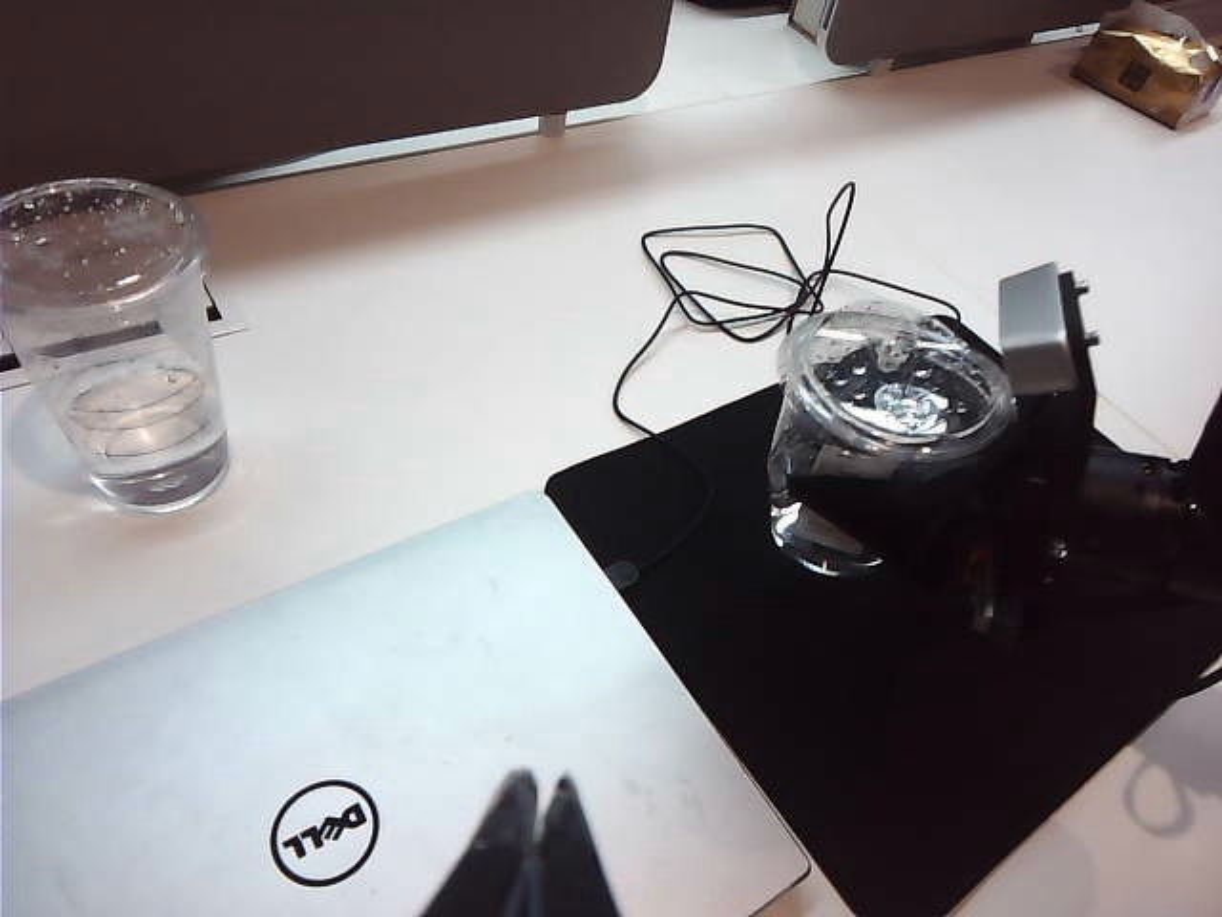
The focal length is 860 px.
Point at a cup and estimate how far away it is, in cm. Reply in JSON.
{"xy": [104, 297], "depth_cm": 34.7}
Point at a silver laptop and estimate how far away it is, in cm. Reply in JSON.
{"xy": [302, 753], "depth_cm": 36.2}
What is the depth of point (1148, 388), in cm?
64.3
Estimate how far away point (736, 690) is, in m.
0.427
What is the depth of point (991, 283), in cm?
70.6
